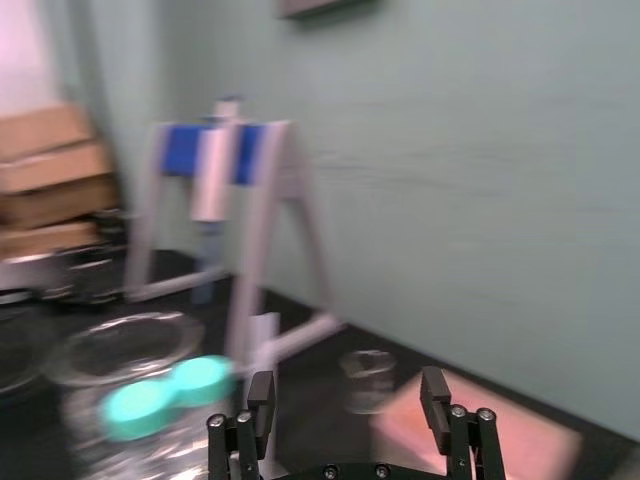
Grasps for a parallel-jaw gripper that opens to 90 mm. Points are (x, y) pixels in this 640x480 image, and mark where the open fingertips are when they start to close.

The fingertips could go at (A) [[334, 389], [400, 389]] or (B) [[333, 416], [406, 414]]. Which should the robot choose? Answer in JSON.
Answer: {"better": "A", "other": "misses"}

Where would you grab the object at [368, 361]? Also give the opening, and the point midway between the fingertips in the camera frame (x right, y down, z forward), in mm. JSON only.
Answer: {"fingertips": [[337, 384], [397, 388]], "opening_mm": 59, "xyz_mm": [43, 140, 391]}

